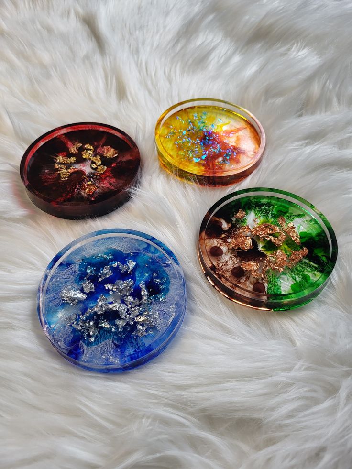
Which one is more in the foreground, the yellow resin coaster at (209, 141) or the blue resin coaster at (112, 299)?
the blue resin coaster
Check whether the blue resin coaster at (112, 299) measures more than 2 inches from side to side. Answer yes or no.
yes
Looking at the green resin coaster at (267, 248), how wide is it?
approx. 4 inches
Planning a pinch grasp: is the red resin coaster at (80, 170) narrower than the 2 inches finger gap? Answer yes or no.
no
